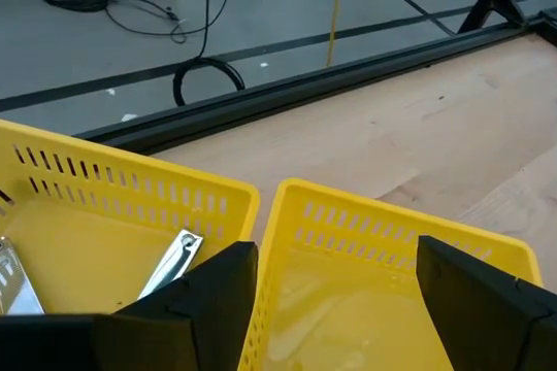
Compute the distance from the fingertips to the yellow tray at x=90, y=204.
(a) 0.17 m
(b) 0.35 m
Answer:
(a) 0.17 m
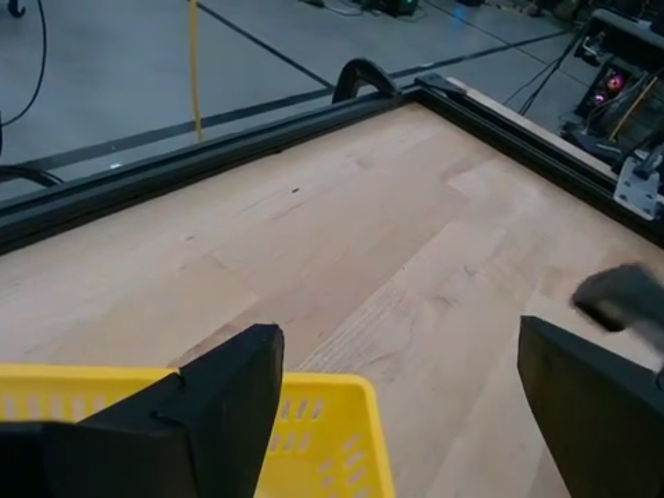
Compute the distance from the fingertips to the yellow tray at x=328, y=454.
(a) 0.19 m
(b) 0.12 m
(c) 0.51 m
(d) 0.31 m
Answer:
(b) 0.12 m
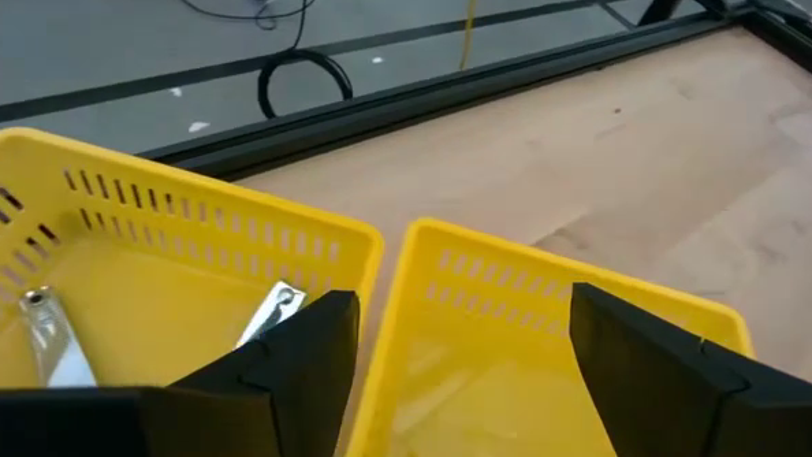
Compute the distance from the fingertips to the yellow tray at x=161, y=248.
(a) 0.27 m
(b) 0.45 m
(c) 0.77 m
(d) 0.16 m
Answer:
(d) 0.16 m
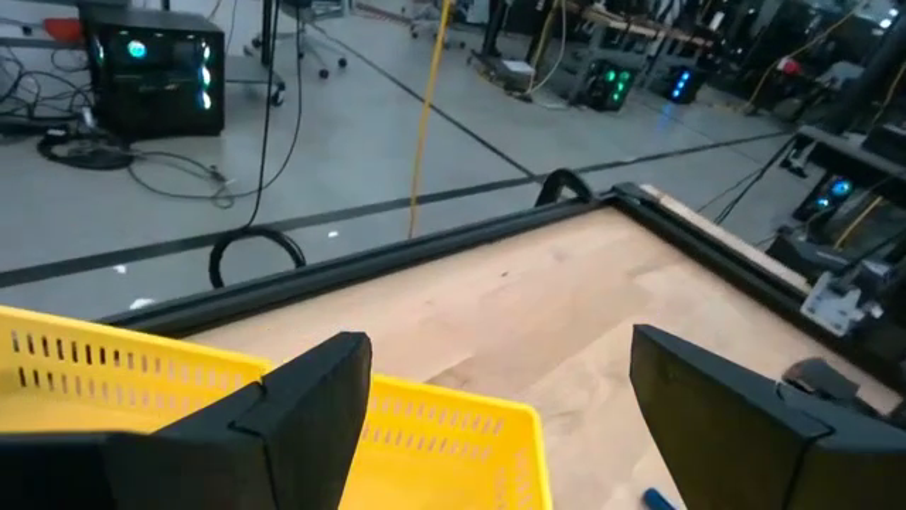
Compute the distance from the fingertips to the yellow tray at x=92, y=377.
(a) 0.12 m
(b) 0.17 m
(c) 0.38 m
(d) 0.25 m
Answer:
(d) 0.25 m
